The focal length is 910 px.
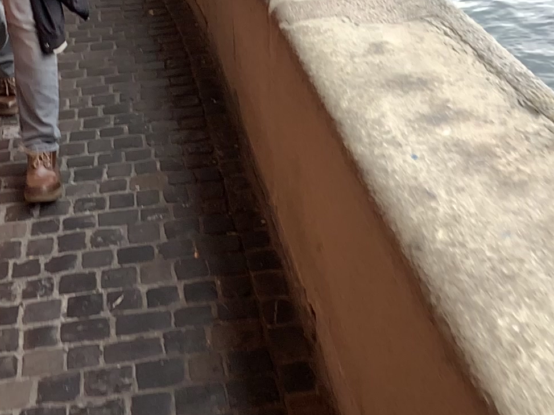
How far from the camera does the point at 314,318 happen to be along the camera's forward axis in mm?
2058

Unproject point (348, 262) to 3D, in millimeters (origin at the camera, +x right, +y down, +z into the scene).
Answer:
(127, 98, 1648)

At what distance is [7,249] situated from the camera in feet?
8.09

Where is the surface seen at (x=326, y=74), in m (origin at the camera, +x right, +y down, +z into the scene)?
(0.10, -0.26, 1.80)

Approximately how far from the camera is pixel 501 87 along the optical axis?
170 cm

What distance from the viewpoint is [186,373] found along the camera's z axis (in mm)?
2031

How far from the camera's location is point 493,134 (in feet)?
5.08

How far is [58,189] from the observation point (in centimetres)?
272

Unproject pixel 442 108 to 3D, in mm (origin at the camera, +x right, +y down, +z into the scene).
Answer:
(295, -177, 1637)

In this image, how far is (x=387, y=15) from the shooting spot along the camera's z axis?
205cm

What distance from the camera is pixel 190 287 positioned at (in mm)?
2293

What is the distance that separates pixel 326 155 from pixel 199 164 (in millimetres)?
1170

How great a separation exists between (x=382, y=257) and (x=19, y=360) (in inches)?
41.1

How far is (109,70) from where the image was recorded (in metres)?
3.54

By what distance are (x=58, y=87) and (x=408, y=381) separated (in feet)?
6.05
